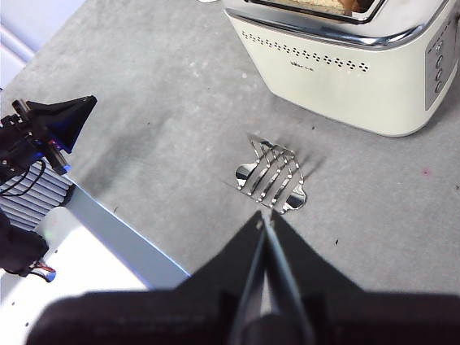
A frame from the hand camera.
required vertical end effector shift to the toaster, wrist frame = 1.7 cm up
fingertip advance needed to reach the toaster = 24.7 cm
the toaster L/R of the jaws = right
